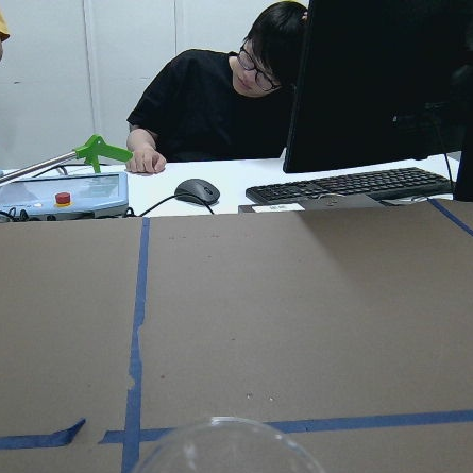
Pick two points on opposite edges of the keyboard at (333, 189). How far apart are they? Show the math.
Actual size ≈ 44.5 cm
Edge pixels: (249, 198), (446, 178)
Size in the image = √((446 - 249)² + (198 - 178)²) = 198 px
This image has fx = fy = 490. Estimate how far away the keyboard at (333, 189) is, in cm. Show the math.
Depth = focal length × actual size / size in the image = 490 × 44.5 / 198 = 110.1 cm
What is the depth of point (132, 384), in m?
0.366
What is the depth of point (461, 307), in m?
0.450
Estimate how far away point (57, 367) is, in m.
0.387
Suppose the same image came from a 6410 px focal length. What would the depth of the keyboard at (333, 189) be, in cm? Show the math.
Depth = focal length × actual size / size in the image = 6410 × 44.5 / 198 = 1440.6 cm
